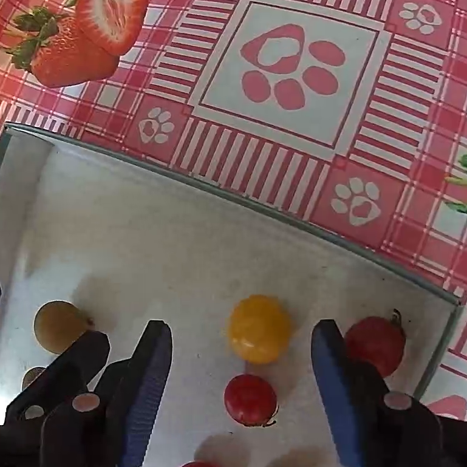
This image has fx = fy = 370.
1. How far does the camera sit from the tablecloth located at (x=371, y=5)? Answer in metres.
0.140
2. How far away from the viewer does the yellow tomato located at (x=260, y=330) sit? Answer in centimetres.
12.8
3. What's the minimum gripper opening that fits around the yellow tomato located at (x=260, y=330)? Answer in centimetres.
2.4
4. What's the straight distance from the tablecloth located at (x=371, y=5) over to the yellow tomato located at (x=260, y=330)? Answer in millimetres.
149
